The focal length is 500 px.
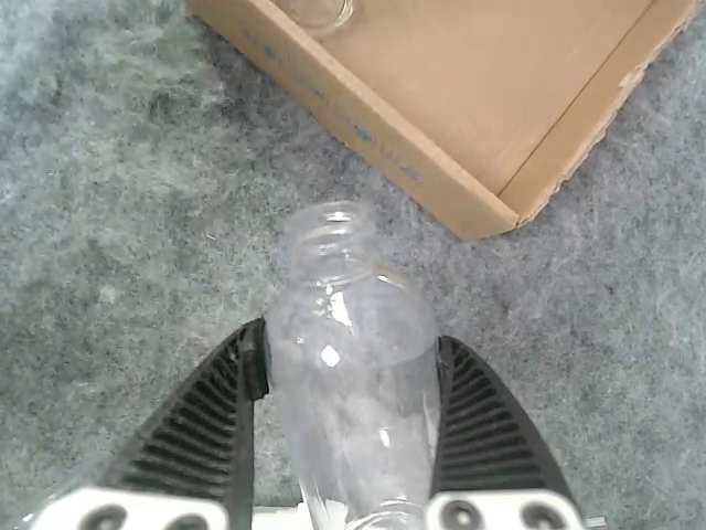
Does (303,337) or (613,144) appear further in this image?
(613,144)

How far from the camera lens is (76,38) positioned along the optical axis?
210 millimetres

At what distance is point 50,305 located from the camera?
20.0 cm

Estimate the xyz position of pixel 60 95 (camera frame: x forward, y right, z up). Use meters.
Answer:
(0.207, -0.126, 0.071)

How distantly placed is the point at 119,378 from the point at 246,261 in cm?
6.8

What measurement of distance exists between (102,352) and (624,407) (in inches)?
8.94

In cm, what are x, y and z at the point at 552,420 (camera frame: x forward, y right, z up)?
(22.2, 8.4, -6.8)

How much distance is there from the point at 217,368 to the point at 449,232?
0.134m

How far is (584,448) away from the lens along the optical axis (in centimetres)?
22.3

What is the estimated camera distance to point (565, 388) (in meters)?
0.224

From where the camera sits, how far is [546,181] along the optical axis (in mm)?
182

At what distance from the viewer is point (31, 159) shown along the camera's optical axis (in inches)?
8.03

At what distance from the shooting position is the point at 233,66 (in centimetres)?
21.5

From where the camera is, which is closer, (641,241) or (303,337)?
(303,337)

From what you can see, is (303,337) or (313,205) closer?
(303,337)

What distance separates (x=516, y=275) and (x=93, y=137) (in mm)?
191

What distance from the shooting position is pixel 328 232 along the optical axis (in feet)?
0.520
